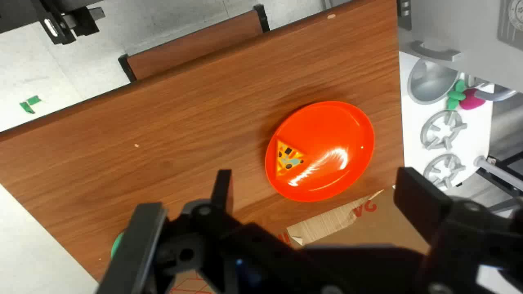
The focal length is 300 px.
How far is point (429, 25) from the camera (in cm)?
62.1
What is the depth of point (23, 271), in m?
1.310
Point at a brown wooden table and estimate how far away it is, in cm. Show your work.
Location: (184, 122)
Edges: (39, 222), (398, 85)
Apparent size = sqrt((398 - 39)^2 + (222 - 85)^2) = 384 px
Real size: about 59.0 cm
Distance from the camera = focal length * real size / apparent size = 300 * 59.0 / 384 = 46.1 cm
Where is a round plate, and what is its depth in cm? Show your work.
Location: (326, 126)
Edges: (277, 192), (361, 109)
Apparent size = sqrt((361 - 277)^2 + (192 - 109)^2) = 118 px
Real size: about 19.0 cm
Distance from the camera = focal length * real size / apparent size = 300 * 19.0 / 118 = 48.3 cm
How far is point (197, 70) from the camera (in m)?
0.398
